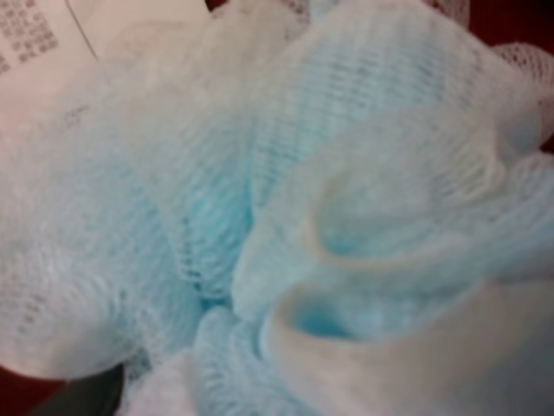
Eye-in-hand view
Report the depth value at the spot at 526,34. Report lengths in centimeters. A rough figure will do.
~13 centimeters.
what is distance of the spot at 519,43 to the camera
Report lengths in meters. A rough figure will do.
~0.13 meters.
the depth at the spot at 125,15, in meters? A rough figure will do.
~0.13 meters.
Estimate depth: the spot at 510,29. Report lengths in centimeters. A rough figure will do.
~13 centimeters.
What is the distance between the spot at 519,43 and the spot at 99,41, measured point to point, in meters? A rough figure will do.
~0.10 meters.
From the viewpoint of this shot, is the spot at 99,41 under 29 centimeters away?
Yes.
